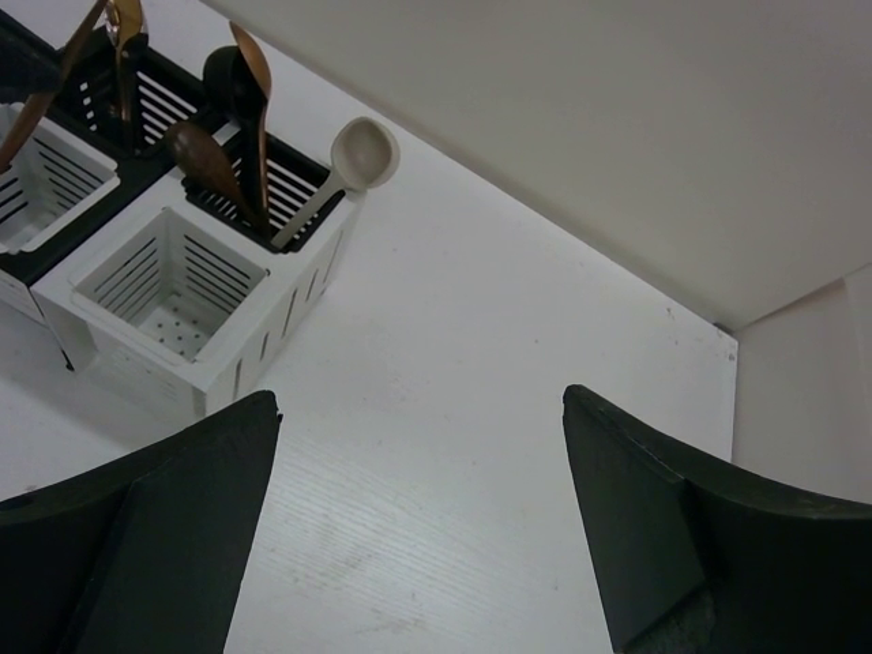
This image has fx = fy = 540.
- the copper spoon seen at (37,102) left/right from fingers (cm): left by 19
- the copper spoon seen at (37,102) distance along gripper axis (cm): 17
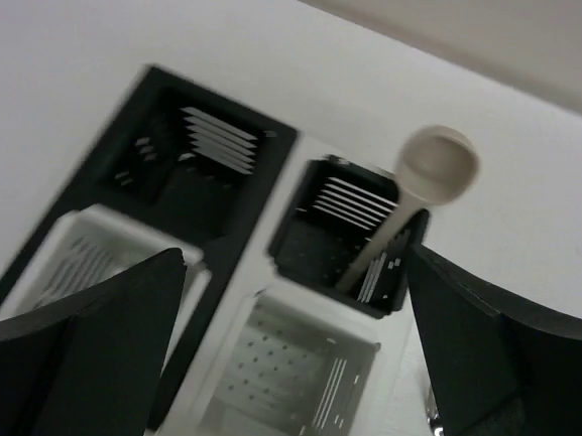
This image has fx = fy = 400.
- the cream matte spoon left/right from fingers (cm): right by 8
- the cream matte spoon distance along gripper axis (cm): 9
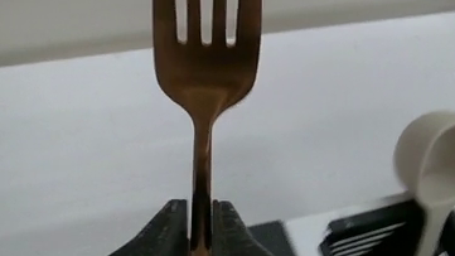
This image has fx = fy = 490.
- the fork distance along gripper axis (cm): 2
